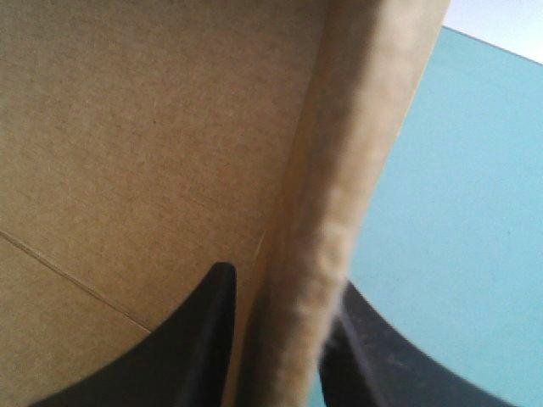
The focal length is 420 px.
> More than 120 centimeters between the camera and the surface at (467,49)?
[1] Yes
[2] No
2
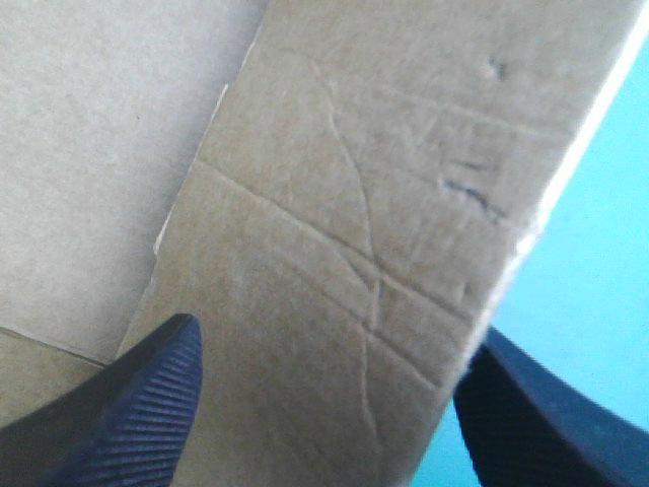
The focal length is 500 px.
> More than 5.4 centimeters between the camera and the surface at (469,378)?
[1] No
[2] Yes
2
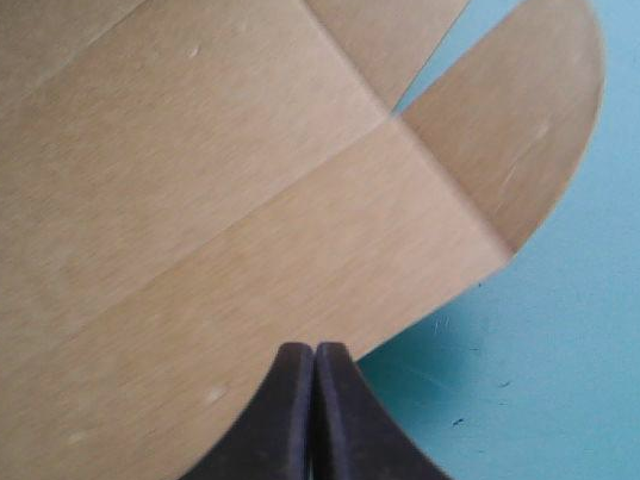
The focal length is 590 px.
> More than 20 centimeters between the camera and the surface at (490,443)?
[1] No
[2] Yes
2
